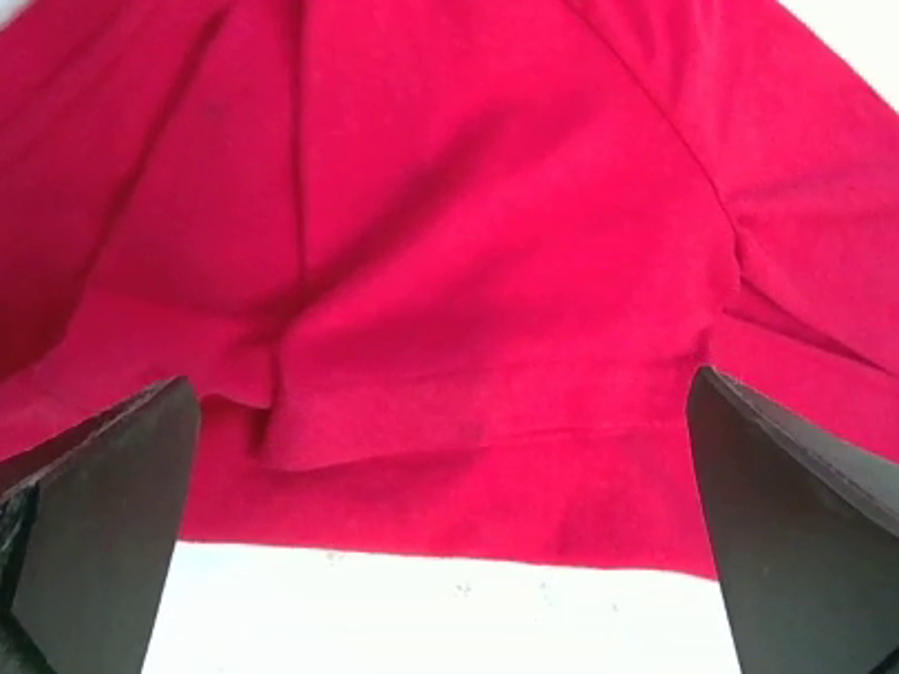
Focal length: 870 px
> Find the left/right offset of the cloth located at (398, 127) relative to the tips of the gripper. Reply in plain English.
About 1.1 centimetres left.
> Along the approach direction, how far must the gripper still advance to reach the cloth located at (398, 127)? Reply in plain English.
The cloth located at (398, 127) is 10.3 centimetres ahead.
